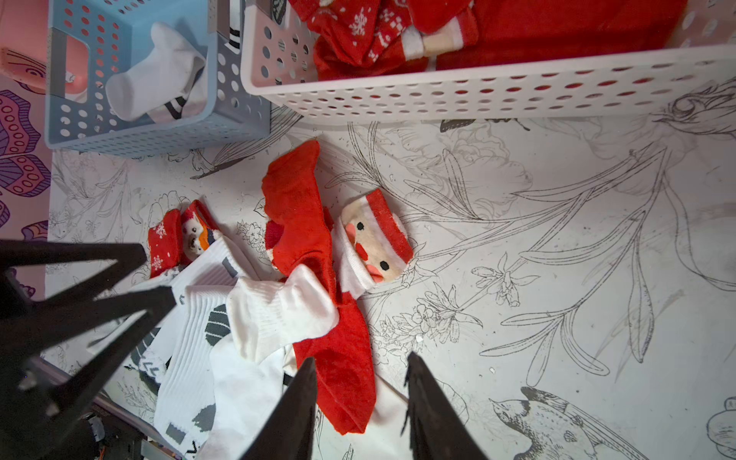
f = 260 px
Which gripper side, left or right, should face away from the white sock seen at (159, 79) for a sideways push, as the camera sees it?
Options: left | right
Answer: right
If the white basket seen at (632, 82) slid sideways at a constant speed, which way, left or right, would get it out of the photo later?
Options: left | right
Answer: left
